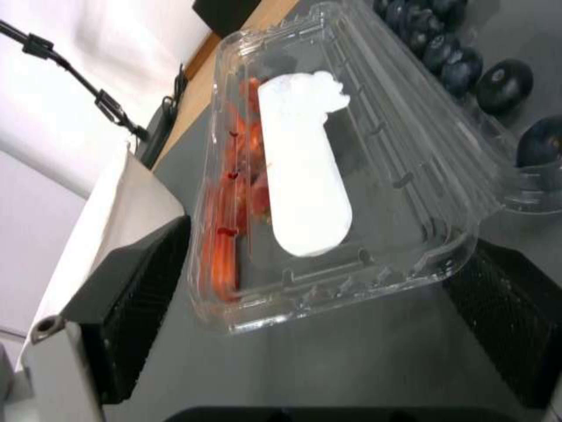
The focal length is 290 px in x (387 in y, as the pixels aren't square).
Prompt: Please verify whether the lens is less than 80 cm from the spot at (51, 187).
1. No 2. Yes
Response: 1.

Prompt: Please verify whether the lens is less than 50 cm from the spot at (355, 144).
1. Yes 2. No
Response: 1.

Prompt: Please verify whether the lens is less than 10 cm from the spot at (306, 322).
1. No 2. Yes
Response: 1.

